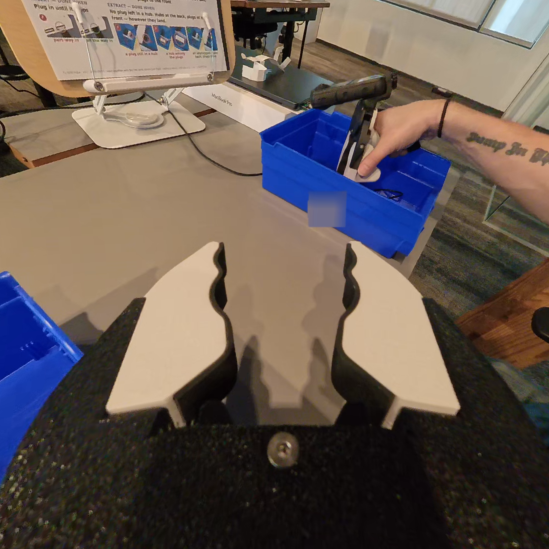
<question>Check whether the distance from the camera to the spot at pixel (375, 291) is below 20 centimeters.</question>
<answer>Yes</answer>
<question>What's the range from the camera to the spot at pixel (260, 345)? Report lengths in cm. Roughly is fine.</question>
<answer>32</answer>
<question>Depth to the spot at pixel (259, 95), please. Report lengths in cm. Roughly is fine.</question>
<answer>60</answer>
